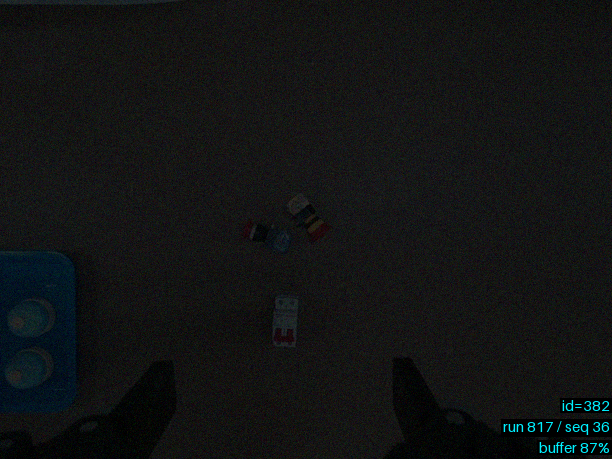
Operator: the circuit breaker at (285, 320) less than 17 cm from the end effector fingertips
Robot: No.
